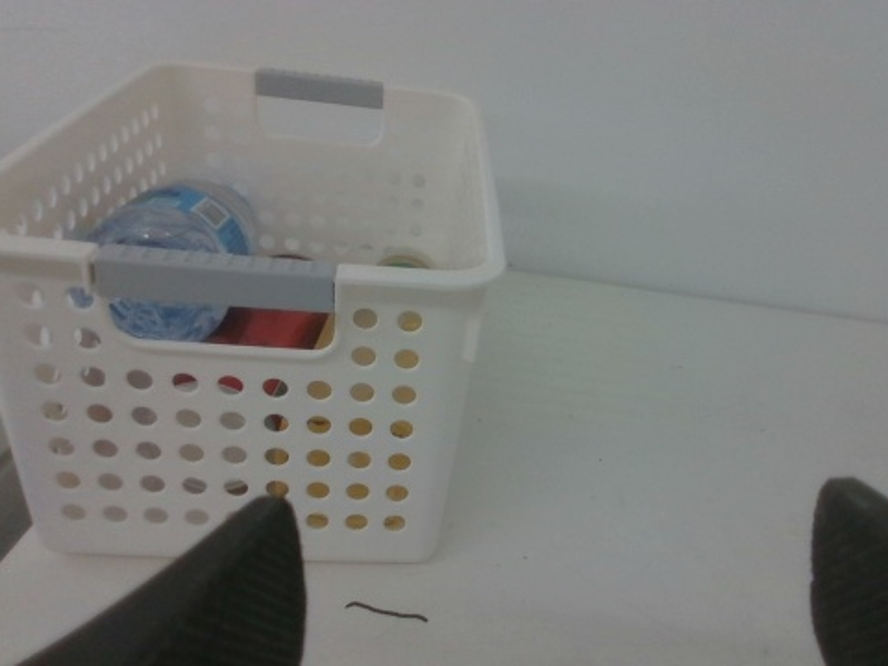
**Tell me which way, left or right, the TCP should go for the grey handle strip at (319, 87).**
Pretty sure it's left.

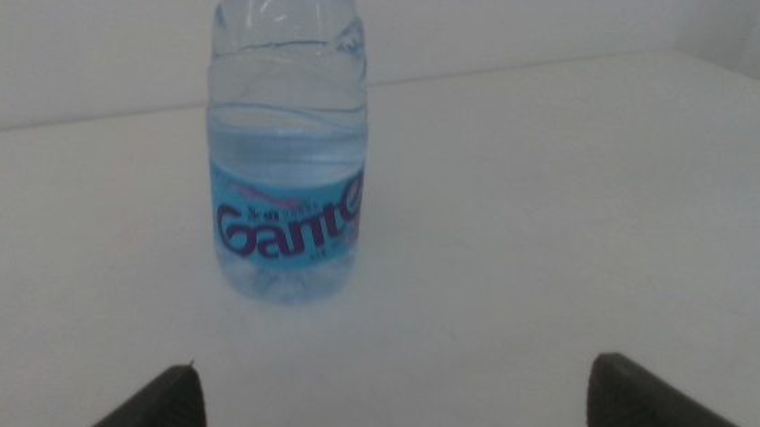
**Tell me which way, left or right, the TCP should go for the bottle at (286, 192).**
Pretty sure it's left.

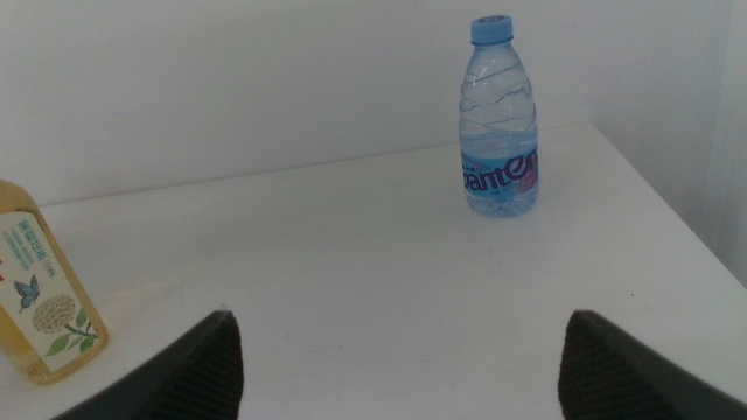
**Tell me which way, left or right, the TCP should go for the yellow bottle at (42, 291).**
Pretty sure it's left.

